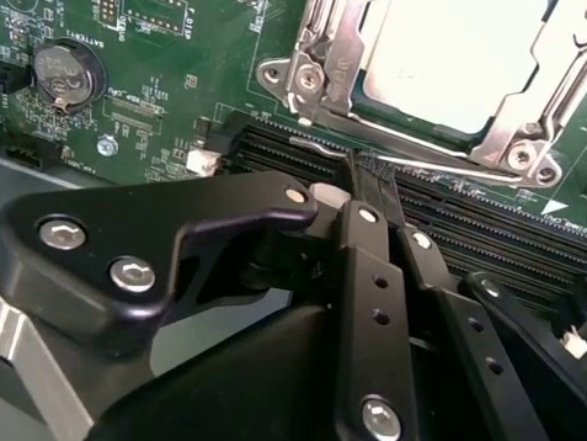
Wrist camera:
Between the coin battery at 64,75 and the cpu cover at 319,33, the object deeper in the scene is the coin battery.
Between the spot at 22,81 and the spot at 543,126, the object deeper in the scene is the spot at 22,81.
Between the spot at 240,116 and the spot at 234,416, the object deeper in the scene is the spot at 240,116.
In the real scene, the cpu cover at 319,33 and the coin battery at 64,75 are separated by 0.087m, point to point.
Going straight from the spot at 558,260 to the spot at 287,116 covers 0.106m.
